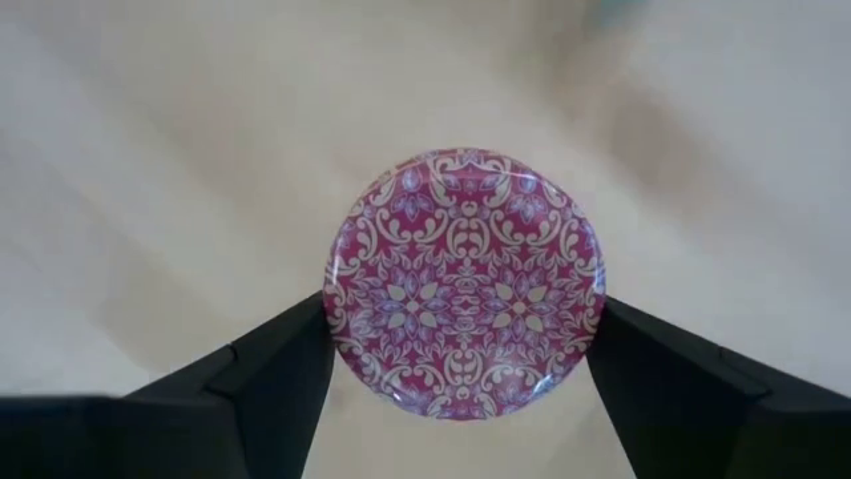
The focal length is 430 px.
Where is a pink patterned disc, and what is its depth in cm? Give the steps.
Location: (466, 290)
Edge pixels: (348, 217), (580, 357)
Span in the image = sqrt((580 - 348)^2 + (357 - 217)^2) = 271 px
Real span ≈ 5.7 cm
Depth = focal length * real span / span in the image = 430 * 5.7 / 271 = 9.0 cm
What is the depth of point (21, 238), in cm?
22.2
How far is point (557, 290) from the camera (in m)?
0.089
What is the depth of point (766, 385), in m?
0.061
